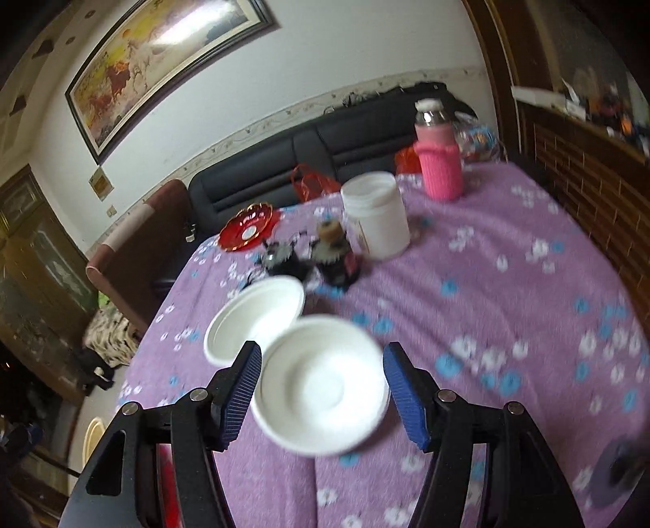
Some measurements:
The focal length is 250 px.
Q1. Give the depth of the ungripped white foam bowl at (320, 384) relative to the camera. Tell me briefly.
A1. 25.1cm.

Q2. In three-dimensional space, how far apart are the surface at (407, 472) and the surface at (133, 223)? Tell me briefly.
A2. My estimate is 166.2cm.

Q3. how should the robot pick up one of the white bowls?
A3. grip the rim gently

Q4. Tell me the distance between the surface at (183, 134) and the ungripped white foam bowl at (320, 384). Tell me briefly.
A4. roughly 188.9cm

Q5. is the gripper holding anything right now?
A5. no, it looks empty

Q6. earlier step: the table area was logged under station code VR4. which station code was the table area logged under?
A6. it was logged under station code VR4.

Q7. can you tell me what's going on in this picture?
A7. a robot gripper is reaching over a table with a purple floral cloth that has white bowls, a white tub, a red dish and a pink bottle on it, with a black sofa behind.

